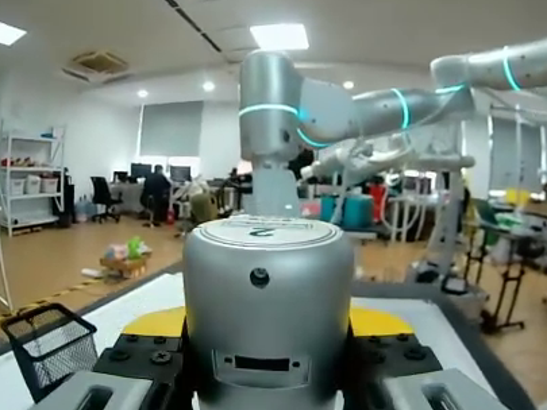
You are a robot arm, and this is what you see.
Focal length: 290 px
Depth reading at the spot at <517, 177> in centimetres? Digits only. 331
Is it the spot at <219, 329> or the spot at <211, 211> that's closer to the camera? spot at <219, 329>
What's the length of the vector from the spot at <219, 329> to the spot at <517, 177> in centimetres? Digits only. 510
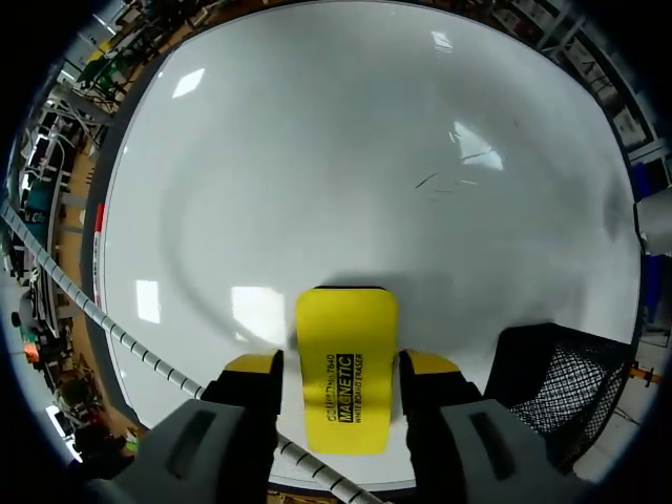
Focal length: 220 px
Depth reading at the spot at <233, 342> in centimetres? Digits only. 13
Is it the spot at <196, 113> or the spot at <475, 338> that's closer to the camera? spot at <475, 338>
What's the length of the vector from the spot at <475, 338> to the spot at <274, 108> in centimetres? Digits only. 22
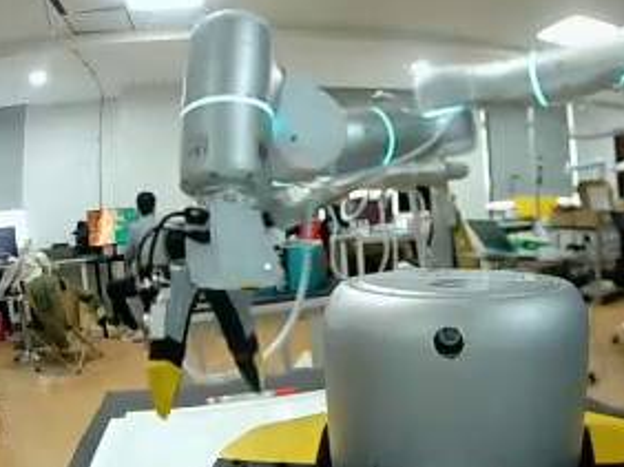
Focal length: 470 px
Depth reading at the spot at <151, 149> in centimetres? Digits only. 472
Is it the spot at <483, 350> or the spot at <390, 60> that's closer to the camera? spot at <483, 350>
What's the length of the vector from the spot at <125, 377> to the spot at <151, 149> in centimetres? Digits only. 248
